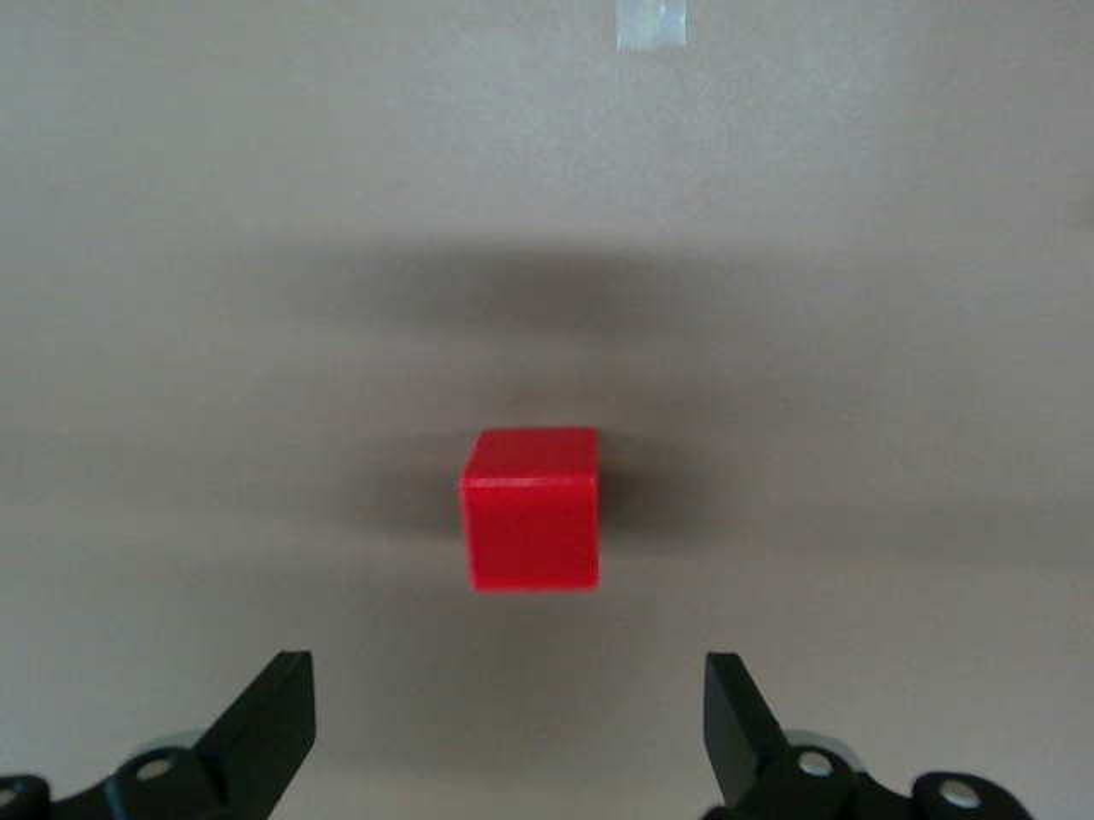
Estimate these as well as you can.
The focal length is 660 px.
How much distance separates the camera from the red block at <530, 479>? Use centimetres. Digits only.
23.5
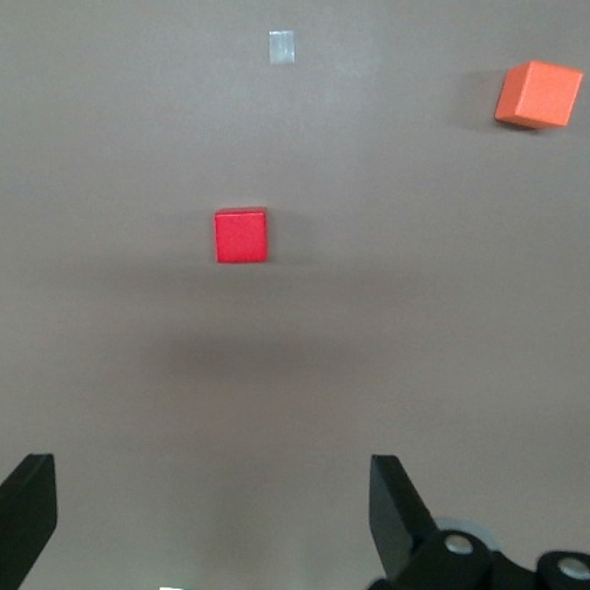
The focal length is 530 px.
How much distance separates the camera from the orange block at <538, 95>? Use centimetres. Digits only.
47.6
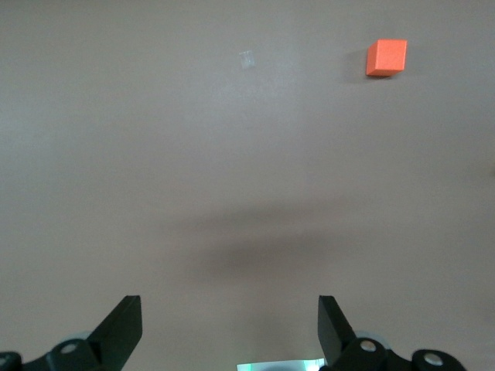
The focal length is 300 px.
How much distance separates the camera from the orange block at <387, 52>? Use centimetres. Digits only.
49.9
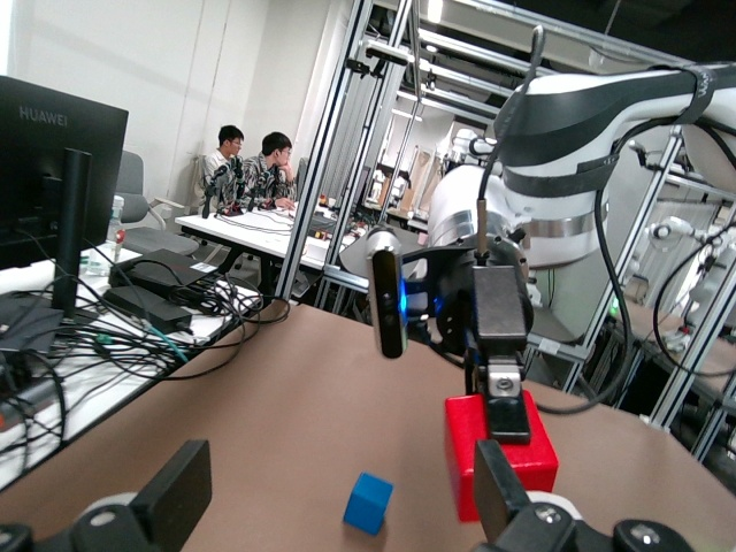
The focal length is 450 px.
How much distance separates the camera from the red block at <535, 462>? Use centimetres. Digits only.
28.6
